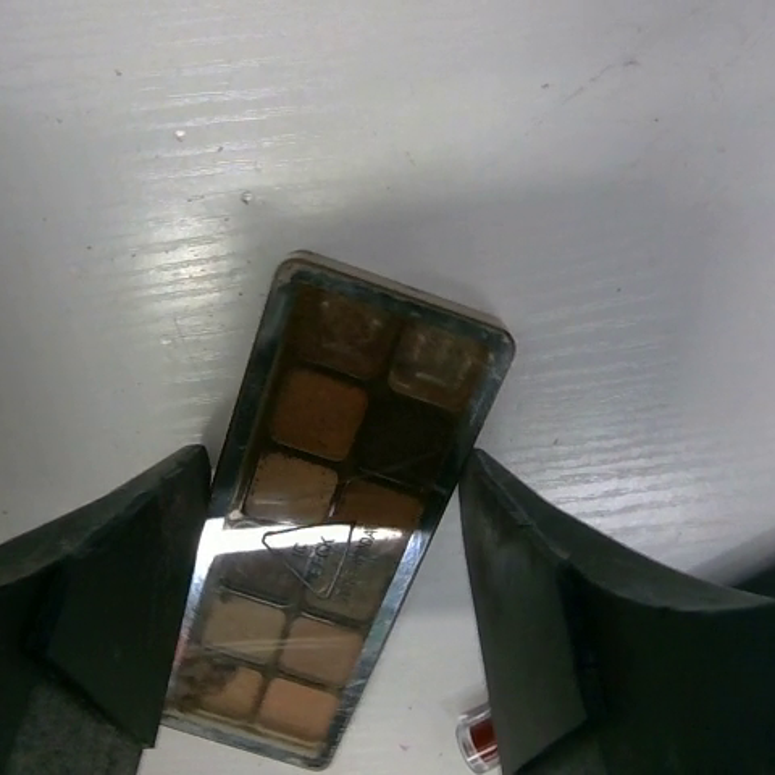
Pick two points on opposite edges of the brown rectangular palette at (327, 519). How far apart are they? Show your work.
True span ≈ 5.1 cm
Endpoints: (216, 480), (423, 553)
Apparent span = sqrt((423 - 216)^2 + (553 - 480)^2) = 219 px
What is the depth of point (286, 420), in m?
0.138
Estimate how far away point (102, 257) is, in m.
0.137
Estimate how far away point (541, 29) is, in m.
0.119
